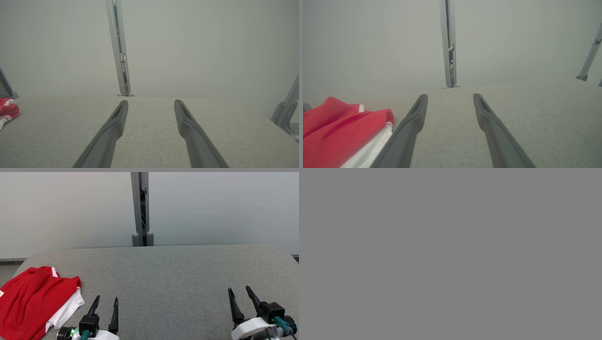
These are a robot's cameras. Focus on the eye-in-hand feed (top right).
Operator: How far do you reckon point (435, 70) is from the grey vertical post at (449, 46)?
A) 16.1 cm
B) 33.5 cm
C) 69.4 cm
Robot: A
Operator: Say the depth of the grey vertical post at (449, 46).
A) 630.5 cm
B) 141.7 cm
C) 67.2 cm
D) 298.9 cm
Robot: C
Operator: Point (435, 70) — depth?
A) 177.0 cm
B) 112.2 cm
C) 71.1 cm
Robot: C
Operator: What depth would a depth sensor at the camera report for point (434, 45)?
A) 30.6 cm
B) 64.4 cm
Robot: B
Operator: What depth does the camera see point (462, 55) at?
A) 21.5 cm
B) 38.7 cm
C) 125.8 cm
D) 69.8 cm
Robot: D
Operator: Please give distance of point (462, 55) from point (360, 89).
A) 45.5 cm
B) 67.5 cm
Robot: B
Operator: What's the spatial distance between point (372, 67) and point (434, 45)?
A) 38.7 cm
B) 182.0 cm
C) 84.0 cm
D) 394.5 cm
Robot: A
